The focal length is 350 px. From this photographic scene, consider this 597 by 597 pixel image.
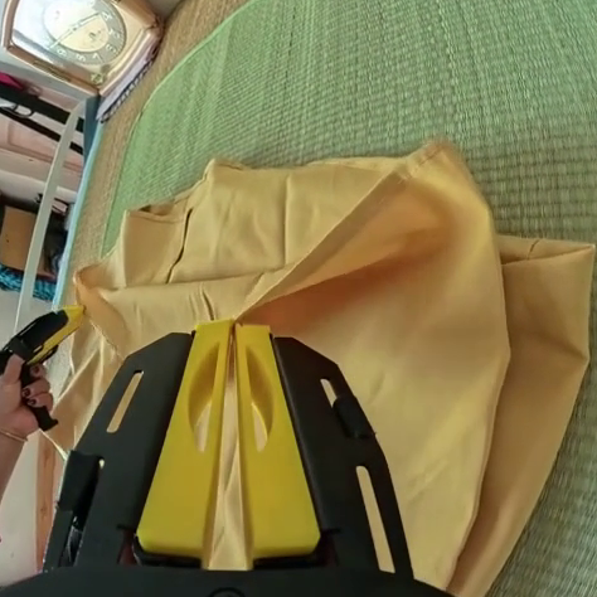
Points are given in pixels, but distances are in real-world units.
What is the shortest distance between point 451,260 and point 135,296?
364 mm

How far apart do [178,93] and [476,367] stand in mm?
646

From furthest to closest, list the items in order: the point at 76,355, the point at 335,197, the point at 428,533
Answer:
the point at 76,355, the point at 335,197, the point at 428,533

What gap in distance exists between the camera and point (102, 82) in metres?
0.892

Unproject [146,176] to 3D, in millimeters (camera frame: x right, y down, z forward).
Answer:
(-266, -228, 580)

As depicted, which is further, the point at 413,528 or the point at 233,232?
the point at 233,232

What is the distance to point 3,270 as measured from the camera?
189.5 centimetres

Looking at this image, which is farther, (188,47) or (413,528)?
(188,47)

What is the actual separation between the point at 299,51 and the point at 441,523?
454 mm

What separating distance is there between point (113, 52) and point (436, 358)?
1.127m

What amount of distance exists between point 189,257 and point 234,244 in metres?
0.080

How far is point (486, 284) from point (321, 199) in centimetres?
14.9

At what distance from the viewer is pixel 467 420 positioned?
0.167 metres

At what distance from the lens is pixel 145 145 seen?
2.060ft

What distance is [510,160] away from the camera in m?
0.202

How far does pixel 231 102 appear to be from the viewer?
43.2 cm

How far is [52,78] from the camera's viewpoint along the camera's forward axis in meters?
0.888

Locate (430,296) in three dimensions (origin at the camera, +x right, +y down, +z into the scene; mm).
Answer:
(73, -2, 190)

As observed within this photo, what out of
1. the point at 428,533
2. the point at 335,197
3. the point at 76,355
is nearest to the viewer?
the point at 428,533

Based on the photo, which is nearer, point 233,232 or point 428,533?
point 428,533

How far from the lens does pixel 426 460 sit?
175 millimetres

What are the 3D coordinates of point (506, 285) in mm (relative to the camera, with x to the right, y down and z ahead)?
(110, -9, 171)

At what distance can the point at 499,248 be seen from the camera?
17.6 centimetres
